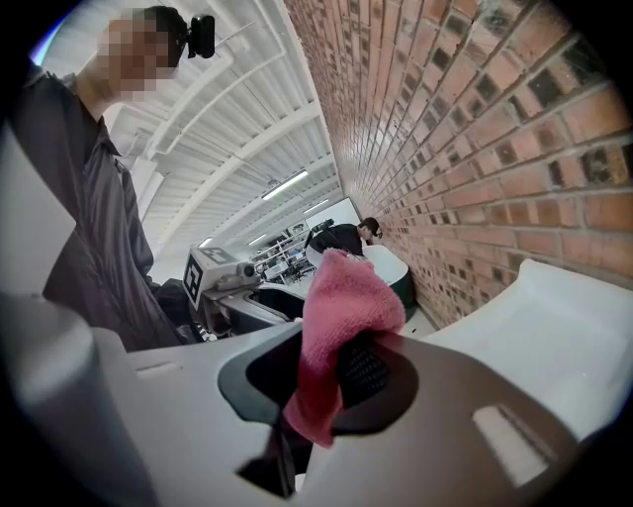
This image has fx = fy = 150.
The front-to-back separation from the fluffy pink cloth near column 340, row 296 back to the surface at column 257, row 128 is 1641 mm.
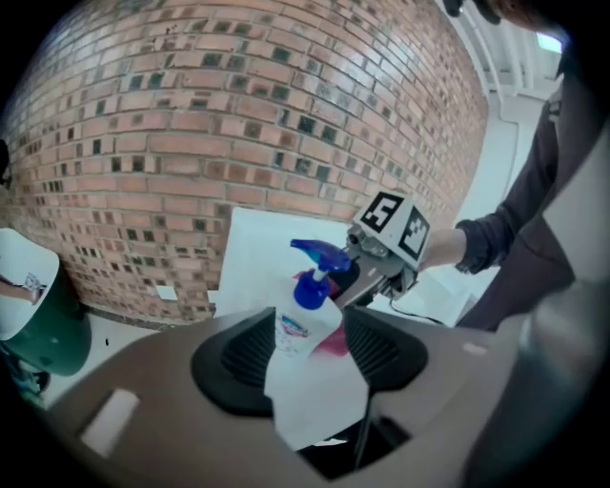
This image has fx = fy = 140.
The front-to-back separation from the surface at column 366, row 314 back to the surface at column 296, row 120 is 267 mm.
